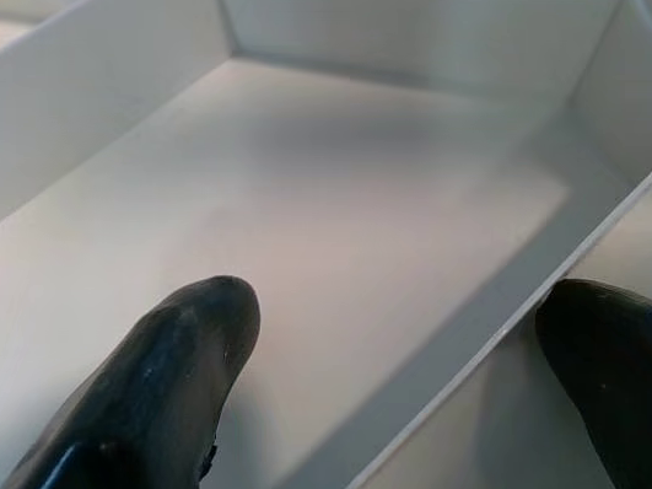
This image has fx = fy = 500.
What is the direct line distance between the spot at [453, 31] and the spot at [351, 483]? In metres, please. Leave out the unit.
0.120
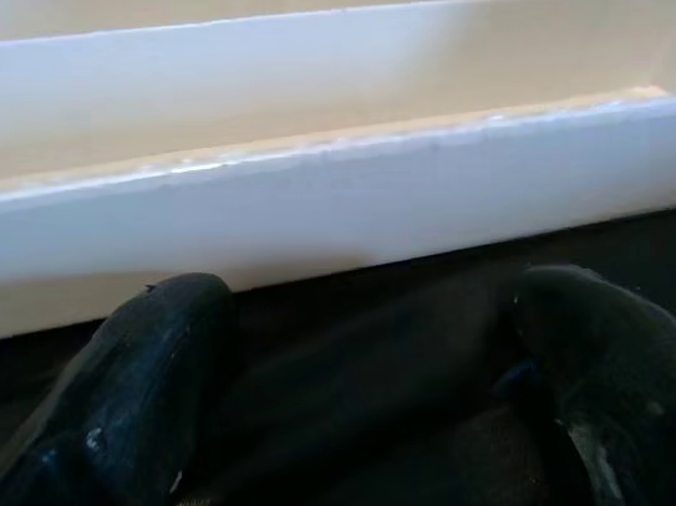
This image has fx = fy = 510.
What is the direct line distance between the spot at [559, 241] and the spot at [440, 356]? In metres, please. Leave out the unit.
0.043
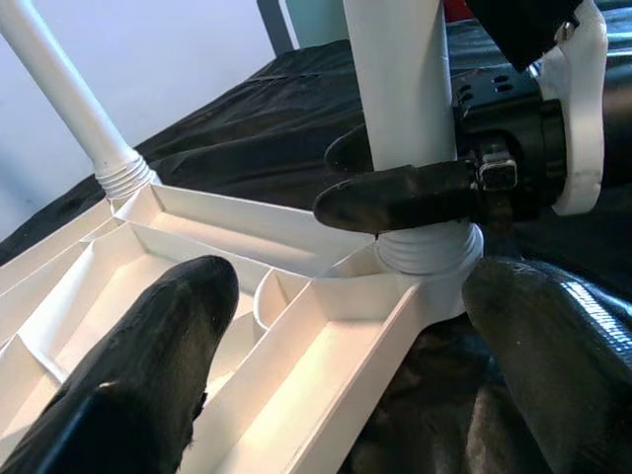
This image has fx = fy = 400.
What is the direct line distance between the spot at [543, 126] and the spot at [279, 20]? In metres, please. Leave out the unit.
0.801
